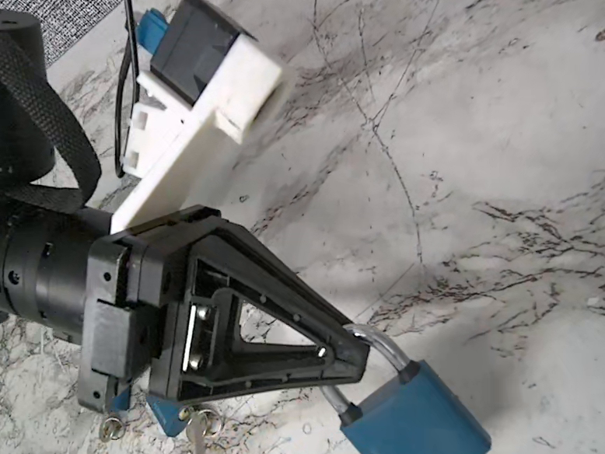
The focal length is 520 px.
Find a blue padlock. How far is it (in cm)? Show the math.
Pixel: (417, 435)
Opposite edges: (354, 445), (436, 374)
Size in pixels = √((436 − 354)² + (445 − 374)²) = 108 px
True size ≈ 4.2 cm
Distance from the camera = focal length × true size ÷ size in pixels = 520 × 4.2 ÷ 108 = 20.2 cm
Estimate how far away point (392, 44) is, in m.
0.308
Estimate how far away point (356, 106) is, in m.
0.315
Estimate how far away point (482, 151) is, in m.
0.255
